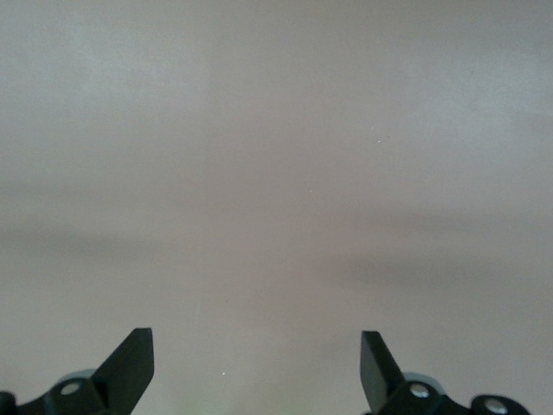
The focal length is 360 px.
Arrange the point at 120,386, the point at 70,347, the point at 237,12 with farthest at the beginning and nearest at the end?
the point at 70,347, the point at 237,12, the point at 120,386

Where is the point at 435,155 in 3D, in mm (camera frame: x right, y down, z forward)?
(247, -81, 545)

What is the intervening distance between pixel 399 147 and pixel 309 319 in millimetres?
322

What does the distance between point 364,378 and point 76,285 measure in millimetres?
590

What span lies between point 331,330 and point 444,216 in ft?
0.882

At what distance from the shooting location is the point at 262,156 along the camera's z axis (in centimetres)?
54.6

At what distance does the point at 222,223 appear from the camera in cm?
57.0

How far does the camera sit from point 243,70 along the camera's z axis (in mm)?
519

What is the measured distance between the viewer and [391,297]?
0.598m

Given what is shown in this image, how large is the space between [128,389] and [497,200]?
60.1cm

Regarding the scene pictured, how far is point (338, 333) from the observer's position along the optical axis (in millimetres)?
614

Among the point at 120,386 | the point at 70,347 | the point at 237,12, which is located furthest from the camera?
the point at 70,347

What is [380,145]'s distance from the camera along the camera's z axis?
542mm

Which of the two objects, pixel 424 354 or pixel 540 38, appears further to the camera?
pixel 424 354

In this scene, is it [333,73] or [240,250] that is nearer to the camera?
[333,73]

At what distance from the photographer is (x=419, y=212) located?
56.5cm

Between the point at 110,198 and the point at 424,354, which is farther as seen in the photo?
the point at 424,354

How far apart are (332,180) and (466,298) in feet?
1.026

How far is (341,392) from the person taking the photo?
0.641 meters

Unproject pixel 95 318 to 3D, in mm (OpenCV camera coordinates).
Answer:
(-310, 190, 608)

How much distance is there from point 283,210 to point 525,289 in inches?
17.26

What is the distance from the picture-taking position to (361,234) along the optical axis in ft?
1.882

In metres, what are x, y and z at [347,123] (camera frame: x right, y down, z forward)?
(0.107, -0.128, 0.535)
